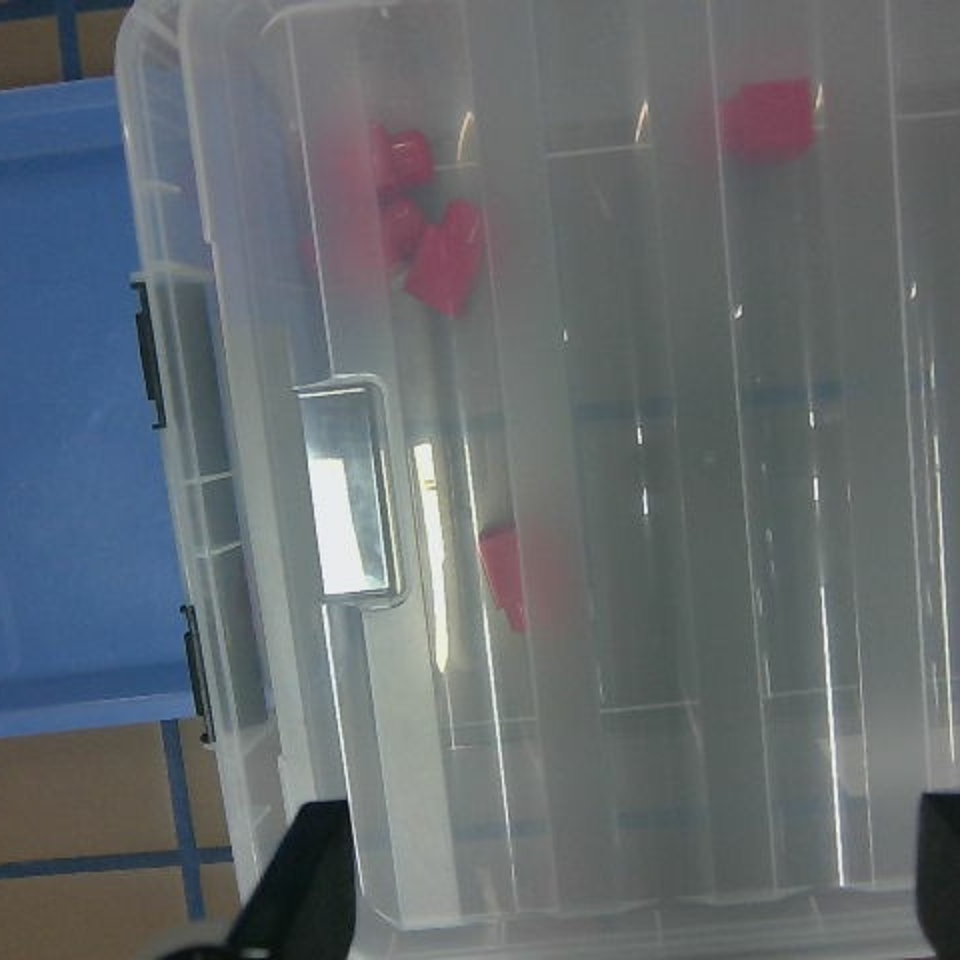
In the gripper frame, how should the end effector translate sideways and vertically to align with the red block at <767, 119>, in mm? 56 mm right and 161 mm up
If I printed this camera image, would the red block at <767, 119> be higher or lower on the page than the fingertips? higher
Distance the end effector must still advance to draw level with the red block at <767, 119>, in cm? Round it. 17 cm
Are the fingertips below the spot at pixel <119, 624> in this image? yes
